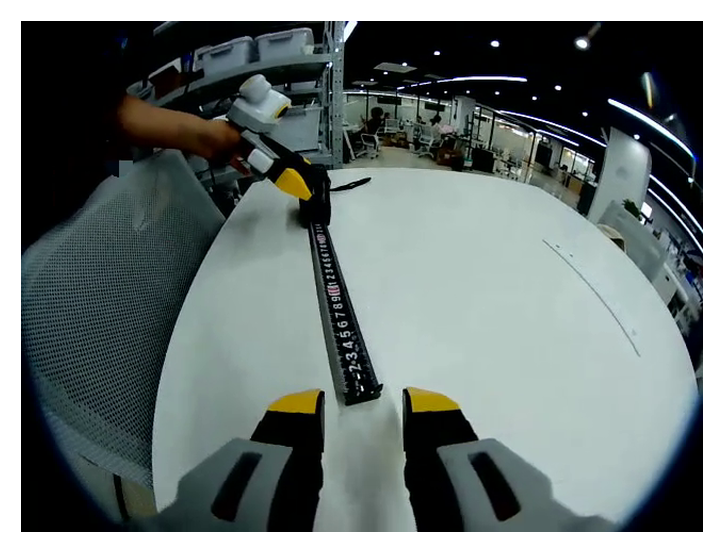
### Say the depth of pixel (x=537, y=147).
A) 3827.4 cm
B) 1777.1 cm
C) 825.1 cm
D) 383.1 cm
D

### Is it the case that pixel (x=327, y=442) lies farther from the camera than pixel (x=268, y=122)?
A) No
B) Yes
A

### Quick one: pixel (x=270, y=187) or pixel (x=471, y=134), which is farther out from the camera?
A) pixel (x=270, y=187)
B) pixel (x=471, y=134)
B

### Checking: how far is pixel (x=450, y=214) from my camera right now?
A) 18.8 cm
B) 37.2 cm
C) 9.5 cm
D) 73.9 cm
B

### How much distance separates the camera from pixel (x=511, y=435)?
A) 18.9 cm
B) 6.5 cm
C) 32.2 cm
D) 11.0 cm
D

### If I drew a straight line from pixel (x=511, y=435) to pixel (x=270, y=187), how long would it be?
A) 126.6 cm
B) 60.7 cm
B

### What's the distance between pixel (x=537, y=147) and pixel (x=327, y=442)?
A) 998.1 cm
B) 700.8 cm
B

